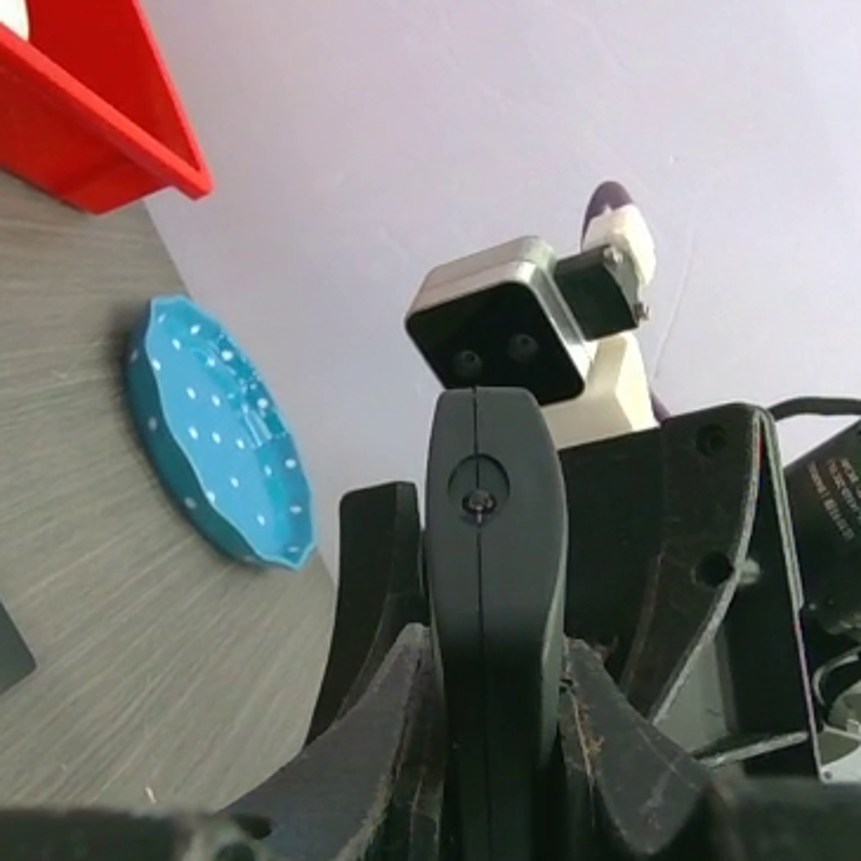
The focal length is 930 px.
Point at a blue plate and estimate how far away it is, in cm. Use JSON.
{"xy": [222, 451], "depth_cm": 62.5}
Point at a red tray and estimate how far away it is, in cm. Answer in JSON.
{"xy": [71, 109], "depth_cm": 45.2}
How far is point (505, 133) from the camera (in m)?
0.708
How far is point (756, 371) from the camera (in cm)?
76.0
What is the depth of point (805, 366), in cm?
75.7
